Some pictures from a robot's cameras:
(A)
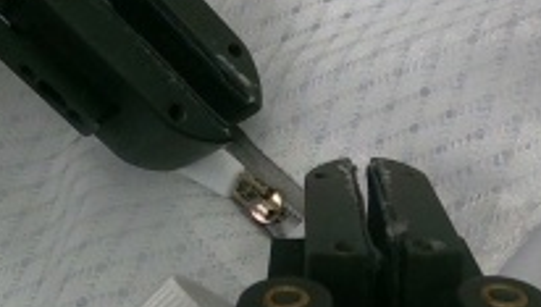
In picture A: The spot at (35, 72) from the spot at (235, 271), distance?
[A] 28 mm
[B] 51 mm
B

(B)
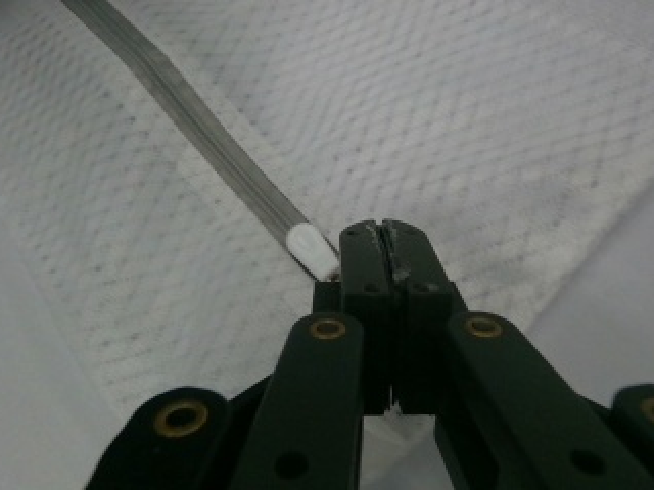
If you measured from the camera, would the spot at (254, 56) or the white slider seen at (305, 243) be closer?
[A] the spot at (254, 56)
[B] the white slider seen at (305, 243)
B

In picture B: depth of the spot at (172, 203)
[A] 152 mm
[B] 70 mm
A

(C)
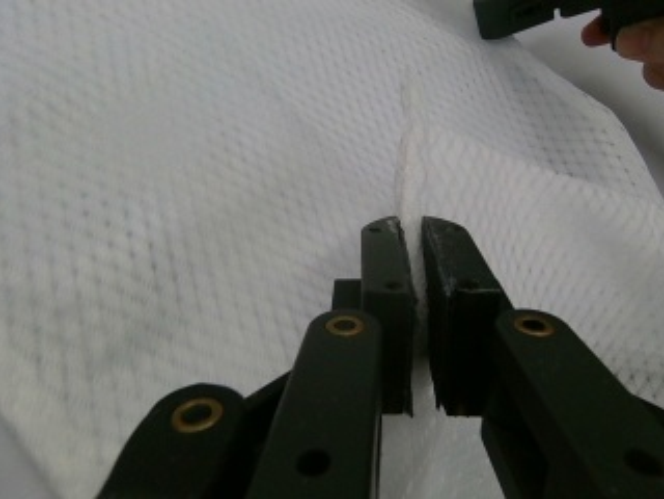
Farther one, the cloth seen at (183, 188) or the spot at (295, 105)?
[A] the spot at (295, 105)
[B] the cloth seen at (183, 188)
A

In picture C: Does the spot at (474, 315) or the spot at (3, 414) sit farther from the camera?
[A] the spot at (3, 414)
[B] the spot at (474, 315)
A

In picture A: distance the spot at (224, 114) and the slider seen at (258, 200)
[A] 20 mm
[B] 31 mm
A

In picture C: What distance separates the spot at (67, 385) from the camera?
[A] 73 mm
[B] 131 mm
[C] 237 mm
B

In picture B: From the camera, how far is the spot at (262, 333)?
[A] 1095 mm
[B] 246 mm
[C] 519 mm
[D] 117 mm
D

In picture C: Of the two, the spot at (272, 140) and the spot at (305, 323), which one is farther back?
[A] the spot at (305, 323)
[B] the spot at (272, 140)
B

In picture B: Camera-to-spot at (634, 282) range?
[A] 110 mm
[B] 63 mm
A

